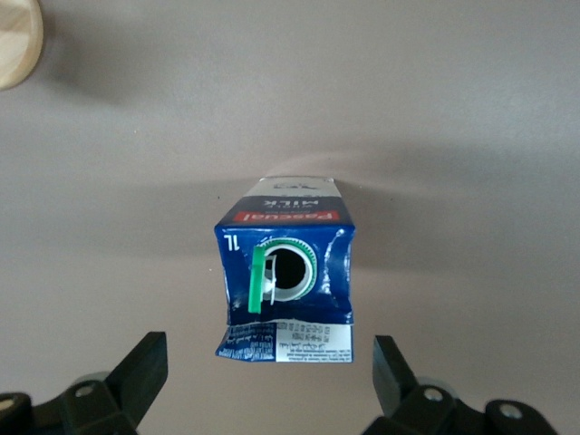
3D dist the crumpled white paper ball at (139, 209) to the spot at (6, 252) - Not found
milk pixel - (285, 263)
